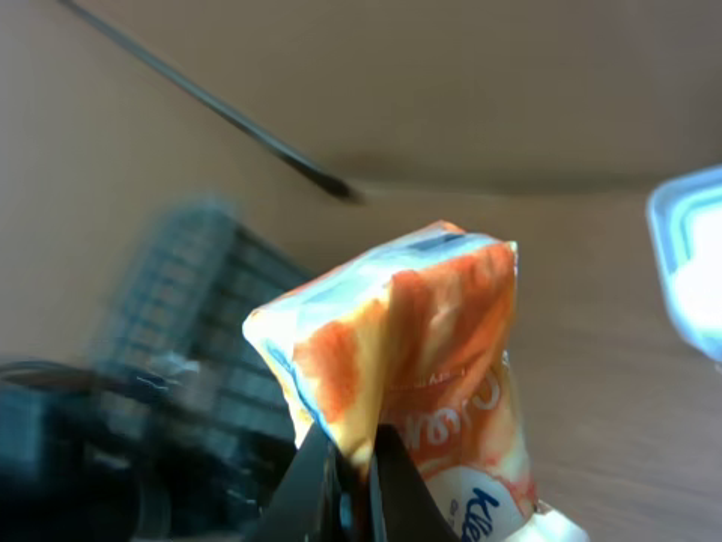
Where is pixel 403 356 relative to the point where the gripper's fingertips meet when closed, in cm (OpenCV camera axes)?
(0.9, -1.8, 0.2)

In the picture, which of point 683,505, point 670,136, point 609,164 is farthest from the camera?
point 609,164

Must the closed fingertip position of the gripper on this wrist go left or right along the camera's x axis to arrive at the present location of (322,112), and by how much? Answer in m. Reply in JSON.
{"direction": "left", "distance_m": 0.053}

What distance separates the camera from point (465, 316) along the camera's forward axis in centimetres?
10.3

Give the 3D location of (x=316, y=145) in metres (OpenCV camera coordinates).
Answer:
(-0.072, -0.204, 0.794)

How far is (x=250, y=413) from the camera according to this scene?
0.58m

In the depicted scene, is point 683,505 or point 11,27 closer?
point 683,505

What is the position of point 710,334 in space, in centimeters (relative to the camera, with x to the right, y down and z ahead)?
(26.3, 4.8, 36.3)

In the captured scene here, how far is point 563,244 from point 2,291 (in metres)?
0.85

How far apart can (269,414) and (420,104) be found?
0.41 metres

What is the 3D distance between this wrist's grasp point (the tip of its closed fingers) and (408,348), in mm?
22

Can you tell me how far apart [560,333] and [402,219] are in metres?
0.34

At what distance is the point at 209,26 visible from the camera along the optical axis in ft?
1.96

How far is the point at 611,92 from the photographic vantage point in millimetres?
414

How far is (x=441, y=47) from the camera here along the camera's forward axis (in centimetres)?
45.2

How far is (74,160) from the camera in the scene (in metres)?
0.84

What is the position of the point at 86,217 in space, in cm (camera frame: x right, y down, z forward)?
(-48.9, -9.5, 86.4)

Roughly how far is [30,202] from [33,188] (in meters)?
0.02

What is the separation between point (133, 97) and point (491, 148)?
685mm

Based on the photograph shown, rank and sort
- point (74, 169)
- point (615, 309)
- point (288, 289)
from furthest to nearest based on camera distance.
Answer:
point (74, 169) → point (288, 289) → point (615, 309)

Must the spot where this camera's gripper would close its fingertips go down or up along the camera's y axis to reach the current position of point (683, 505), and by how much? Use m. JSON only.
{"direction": "down", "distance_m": 0.143}

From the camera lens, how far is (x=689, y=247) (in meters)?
0.37

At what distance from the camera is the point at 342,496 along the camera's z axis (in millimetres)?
81

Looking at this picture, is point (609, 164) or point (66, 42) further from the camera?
point (66, 42)

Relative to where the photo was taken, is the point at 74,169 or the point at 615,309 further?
the point at 74,169

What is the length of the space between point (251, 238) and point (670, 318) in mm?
468

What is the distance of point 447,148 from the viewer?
2.043ft
